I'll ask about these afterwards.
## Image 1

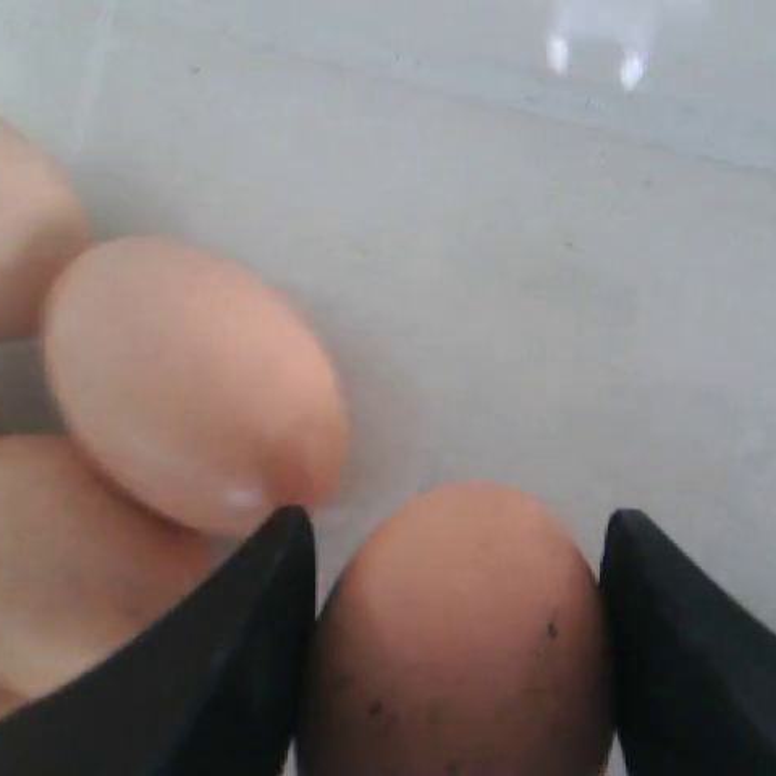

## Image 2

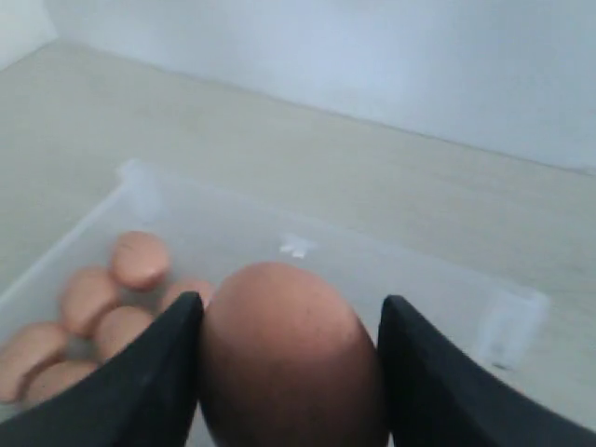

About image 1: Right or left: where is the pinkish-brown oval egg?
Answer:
Left.
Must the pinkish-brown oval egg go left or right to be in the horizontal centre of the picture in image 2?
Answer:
Right.
